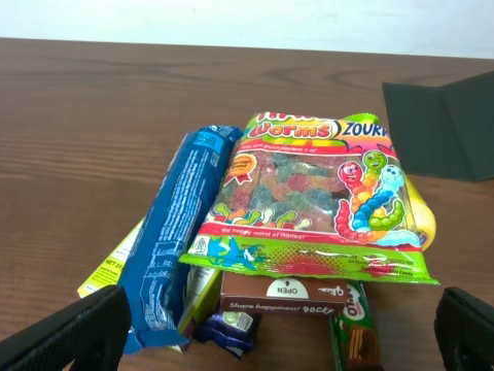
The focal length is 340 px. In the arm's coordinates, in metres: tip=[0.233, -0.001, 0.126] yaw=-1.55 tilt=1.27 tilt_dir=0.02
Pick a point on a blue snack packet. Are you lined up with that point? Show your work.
Blue snack packet: at (152, 277)
Going straight down, the gripper lands: below the image
Gap right in the image ≈ -0.068 m
Gap up in the image ≈ 0.051 m
Image right, in the arm's axes = (cos(yaw), sin(yaw)) = (cos(-1.55), sin(-1.55)) = (0.021, -1.000)
Image up, in the arm's axes = (-sin(yaw), cos(yaw)) = (1.000, 0.021)
Move = gap right × image right + gap up × image up = -0.068 × (0.021, -1.000) + 0.051 × (1.000, 0.021) = (0.050, 0.069) m
New position = tip + move = (0.233, -0.001) + (0.050, 0.069) = (0.283, 0.068) m
Distance to move = √(0.050² + 0.069²) = 0.085 m
Lined up (within 0.02 m)? 0.085 ≥ 0.02, so no
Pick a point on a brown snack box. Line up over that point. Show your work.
Brown snack box: at (253, 294)
Going straight down, the gripper lands: below the image
Gap right in the image ≈ -0.013 m
Gap up in the image ≈ 0.050 m
Image right, in the arm's axes = (cos(yaw), sin(yaw)) = (cos(-1.55), sin(-1.55)) = (0.021, -1.000)
Image up, in the arm's axes = (-sin(yaw), cos(yaw)) = (1.000, 0.021)
Move = gap right × image right + gap up × image up = -0.013 × (0.021, -1.000) + 0.050 × (1.000, 0.021) = (0.050, 0.014) m
New position = tip + move = (0.233, -0.001) + (0.050, 0.014) = (0.283, 0.013) m
Distance to move = √(0.050² + 0.014²) = 0.052 m
Lined up before moving (within 0.02 m)? 0.052 ≥ 0.02, so no
